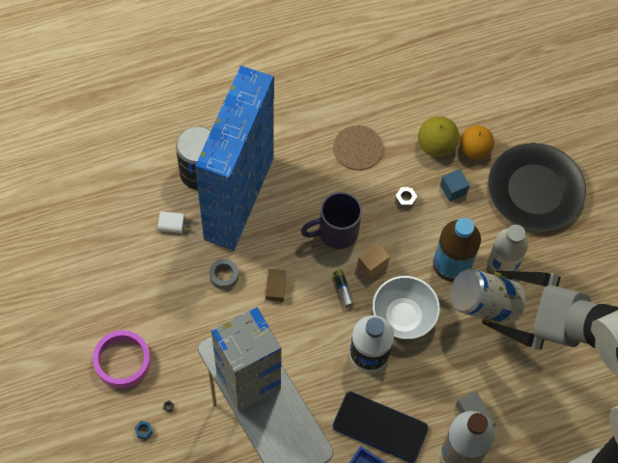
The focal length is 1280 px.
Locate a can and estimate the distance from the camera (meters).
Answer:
[488,296], 2.057 meters

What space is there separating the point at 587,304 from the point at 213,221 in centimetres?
63.1

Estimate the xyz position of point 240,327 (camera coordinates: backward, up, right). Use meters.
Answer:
(-1.706, -0.128, -0.091)

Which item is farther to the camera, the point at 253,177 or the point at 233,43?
the point at 233,43

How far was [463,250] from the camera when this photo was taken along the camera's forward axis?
2106mm

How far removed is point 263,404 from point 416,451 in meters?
0.348

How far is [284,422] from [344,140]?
65.5 cm

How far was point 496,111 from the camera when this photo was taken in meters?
2.356

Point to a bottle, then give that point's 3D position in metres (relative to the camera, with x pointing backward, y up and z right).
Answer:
(456, 249), at (-2.107, -0.029, 0.243)

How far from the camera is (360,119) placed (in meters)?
2.341

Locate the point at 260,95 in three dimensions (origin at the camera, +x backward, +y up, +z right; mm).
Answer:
(-2029, 217, -77)

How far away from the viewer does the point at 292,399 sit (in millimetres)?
1859

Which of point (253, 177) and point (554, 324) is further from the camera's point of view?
point (253, 177)

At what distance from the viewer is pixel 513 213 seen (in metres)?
2.258

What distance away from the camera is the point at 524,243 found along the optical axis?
2.128 m

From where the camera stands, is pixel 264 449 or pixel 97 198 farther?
pixel 97 198

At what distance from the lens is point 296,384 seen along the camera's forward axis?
6.990ft

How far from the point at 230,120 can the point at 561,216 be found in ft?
2.096

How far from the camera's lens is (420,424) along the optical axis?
2099mm
